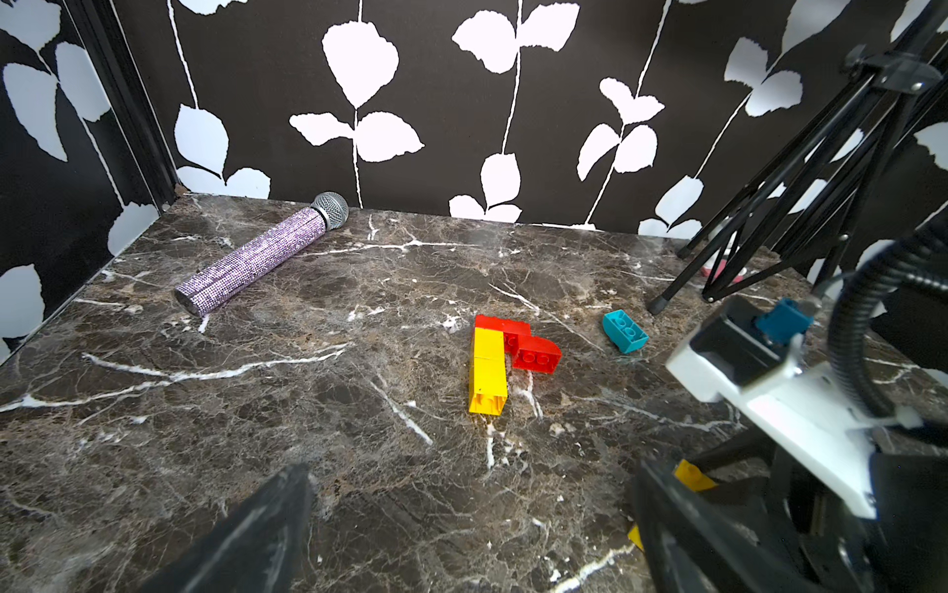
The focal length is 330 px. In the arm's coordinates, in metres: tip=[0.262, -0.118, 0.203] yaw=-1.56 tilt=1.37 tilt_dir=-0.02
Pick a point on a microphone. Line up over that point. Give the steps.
Microphone: at (235, 270)
Spot straight below the gripper: below the image
Offset right in the image ≈ -0.228 m
Offset up in the image ≈ 0.250 m
Image right, in the arm's axes = (cos(yaw), sin(yaw)) = (cos(-1.56), sin(-1.56)) = (0.011, -1.000)
Image up, in the arm's axes = (-sin(yaw), cos(yaw)) = (1.000, 0.011)
Move = offset right · image right + offset up · image up = -0.228 · (0.011, -1.000) + 0.250 · (1.000, 0.011) = (0.247, 0.231) m
New position = tip + move = (0.262, -0.118) + (0.247, 0.231) = (0.509, 0.113) m
Distance to move = √(0.247² + 0.231²) = 0.338 m
Lined up to begin with (within 0.02 m)? 0.338 ≥ 0.02, so no
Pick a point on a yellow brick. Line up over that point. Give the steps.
Yellow brick: at (489, 371)
Spot straight below the gripper: below the image
Offset right in the image ≈ 0.050 m
Offset up in the image ≈ 0.161 m
Image right, in the arm's axes = (cos(yaw), sin(yaw)) = (cos(-1.56), sin(-1.56)) = (0.011, -1.000)
Image up, in the arm's axes = (-sin(yaw), cos(yaw)) = (1.000, 0.011)
Move = offset right · image right + offset up · image up = 0.050 · (0.011, -1.000) + 0.161 · (1.000, 0.011) = (0.162, -0.048) m
New position = tip + move = (0.262, -0.118) + (0.162, -0.048) = (0.424, -0.166) m
Distance to move = √(0.162² + (-0.048)²) = 0.169 m
Lined up to begin with (within 0.02 m)? 0.169 ≥ 0.02, so no
